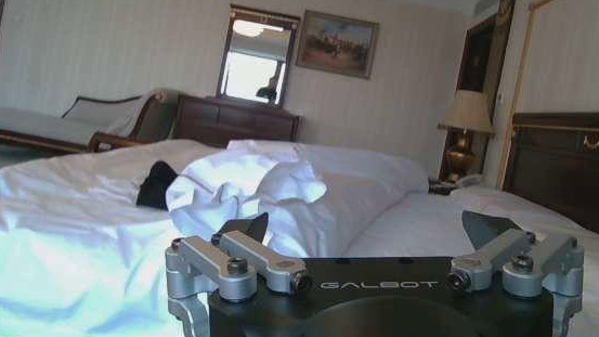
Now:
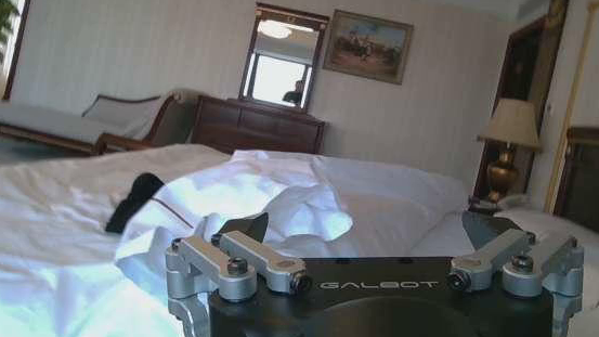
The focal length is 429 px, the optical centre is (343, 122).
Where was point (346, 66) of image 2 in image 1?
[317, 63]
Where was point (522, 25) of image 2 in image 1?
[478, 22]
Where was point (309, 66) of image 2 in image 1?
[281, 63]
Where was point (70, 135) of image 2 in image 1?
[55, 137]
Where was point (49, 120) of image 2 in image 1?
[32, 123]
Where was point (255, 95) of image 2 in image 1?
[229, 93]
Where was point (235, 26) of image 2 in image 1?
[210, 27]
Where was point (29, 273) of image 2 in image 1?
[95, 231]
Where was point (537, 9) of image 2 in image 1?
[490, 7]
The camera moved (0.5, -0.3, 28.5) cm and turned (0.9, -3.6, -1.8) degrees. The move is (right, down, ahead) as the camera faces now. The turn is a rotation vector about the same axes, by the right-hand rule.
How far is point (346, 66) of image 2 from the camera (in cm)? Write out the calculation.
Match in image 1: (317, 63)
Lens distortion: small
Without the rotation = (317, 63) rotated by (-0.9, 3.6, 1.8) degrees = (346, 70)
Shift in y = 70 - 66 = 4 px, too small to triangulate
Estimated depth ≈ 418.1 cm
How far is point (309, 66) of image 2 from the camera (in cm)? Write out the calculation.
Match in image 1: (281, 63)
Lens distortion: small
Without the rotation = (281, 63) rotated by (-0.9, 3.6, 1.8) degrees = (310, 69)
Shift in y = 69 - 66 = 3 px, too small to triangulate
Estimated depth ≈ 416.7 cm
